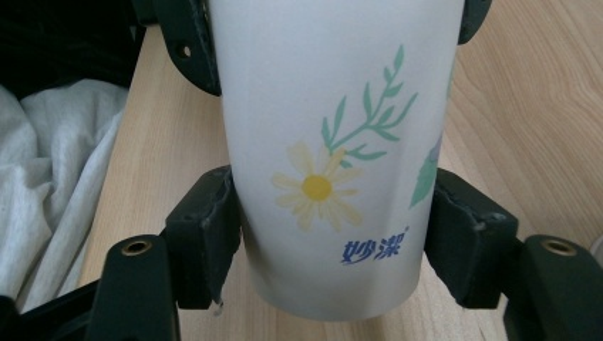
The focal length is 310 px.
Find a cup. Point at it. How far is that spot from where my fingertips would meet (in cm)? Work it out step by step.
Where the fingertips would meet: pixel (325, 188), depth ≈ 11.2 cm
Cup: pixel (336, 66), depth ≈ 5.6 cm
Ahead = object depth - fingertip depth = 5.6 - 11.2 = -5.6 cm
Right of the fingertips ≈ -0.2 cm
Down from the fingertips ≈ -2.5 cm
Distance = √(ahead² + right² + down²) = √((-5.6)² + (-0.2)² + (-2.5)²) = 6.1 cm
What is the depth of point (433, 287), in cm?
14.7
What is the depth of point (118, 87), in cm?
28.5
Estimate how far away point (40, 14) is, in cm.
24.6
